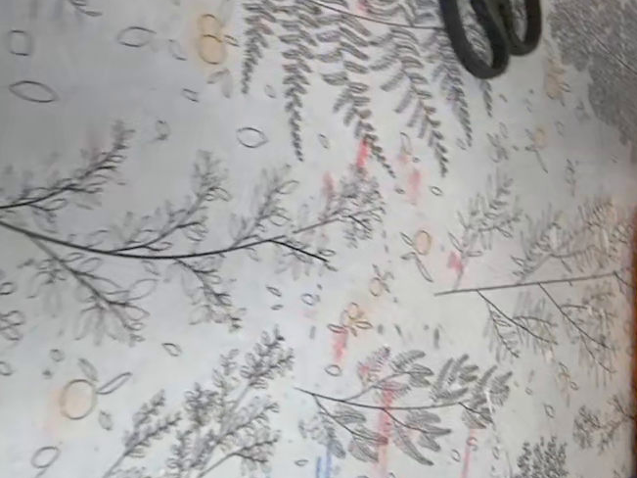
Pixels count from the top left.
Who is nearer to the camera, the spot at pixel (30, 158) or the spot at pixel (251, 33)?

That's the spot at pixel (30, 158).

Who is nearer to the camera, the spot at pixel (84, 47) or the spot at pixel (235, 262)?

That's the spot at pixel (84, 47).

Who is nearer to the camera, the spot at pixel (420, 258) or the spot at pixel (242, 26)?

That's the spot at pixel (242, 26).

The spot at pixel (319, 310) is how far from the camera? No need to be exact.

Approximately 8 in.

